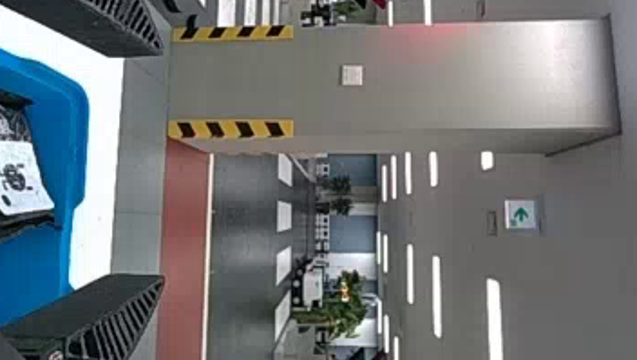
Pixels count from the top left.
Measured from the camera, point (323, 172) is 913 cm away.
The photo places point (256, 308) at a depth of 509 cm.
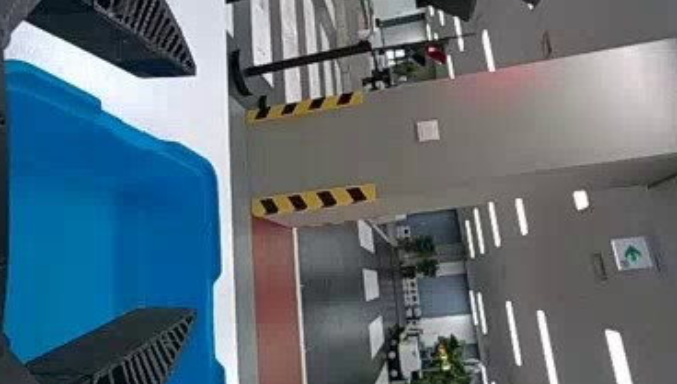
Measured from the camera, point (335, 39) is 716 cm away.
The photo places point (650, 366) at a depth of 293 cm.
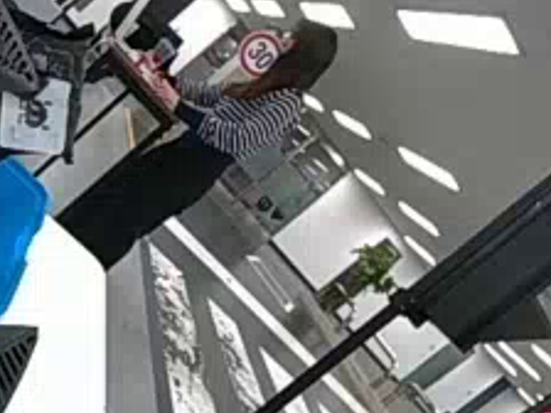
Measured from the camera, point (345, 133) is 663 cm away.
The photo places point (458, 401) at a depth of 800 cm.
